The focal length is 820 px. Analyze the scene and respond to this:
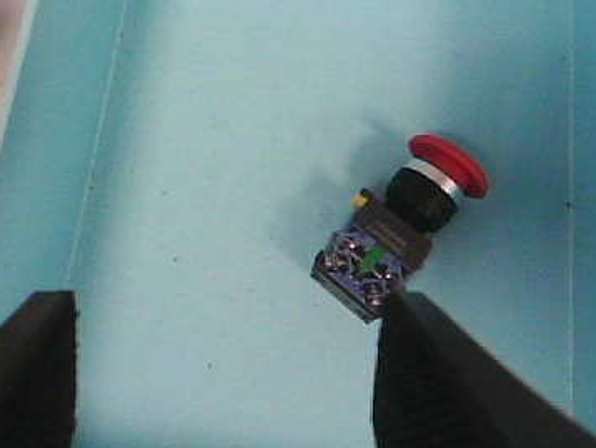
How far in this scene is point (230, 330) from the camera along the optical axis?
35.6 cm

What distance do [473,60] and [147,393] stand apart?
0.213 meters

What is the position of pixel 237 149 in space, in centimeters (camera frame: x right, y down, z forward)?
(-2.8, -3.5, 37.7)

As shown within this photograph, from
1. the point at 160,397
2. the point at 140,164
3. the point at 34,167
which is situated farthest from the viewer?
the point at 140,164

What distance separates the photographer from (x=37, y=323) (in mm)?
98

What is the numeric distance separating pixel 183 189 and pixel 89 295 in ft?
0.207

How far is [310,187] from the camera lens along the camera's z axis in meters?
0.374

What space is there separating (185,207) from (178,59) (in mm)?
74

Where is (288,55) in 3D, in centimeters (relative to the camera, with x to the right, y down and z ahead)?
(-0.4, -8.1, 39.0)

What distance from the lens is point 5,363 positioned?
89mm

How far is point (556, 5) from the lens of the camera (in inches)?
15.81

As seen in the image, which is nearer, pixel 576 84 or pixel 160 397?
pixel 160 397

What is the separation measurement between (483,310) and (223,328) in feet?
0.365

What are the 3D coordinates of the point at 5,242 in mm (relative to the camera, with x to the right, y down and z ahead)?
(-104, 7, 287)

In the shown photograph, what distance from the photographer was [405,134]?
15.07 inches

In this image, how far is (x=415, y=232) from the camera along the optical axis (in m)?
0.335

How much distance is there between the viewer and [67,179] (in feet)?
1.124

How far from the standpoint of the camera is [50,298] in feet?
0.351

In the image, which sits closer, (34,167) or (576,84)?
(34,167)

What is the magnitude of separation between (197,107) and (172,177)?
0.119 ft

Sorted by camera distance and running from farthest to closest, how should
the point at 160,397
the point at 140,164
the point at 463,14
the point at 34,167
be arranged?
the point at 463,14 → the point at 140,164 → the point at 160,397 → the point at 34,167

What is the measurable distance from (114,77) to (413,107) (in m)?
0.143

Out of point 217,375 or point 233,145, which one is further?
point 233,145
